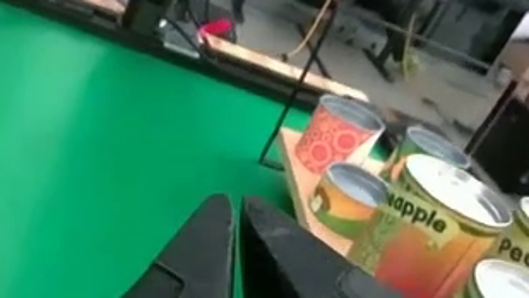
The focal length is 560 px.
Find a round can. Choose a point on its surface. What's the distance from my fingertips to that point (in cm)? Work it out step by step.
Where the fingertips would meet: pixel (248, 227), depth ≈ 10.9 cm
Round can: pixel (351, 192), depth ≈ 41.0 cm
Ahead = object depth − fingertip depth = 41.0 − 10.9 = 30.1 cm
Right of the fingertips ≈ 10.5 cm
Down from the fingertips ≈ 2.6 cm
Distance = √(ahead² + right² + down²) = √(30.1² + 10.5² + 2.6²) = 32.0 cm
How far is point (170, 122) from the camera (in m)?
0.627
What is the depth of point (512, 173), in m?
3.393
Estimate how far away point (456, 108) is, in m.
4.561
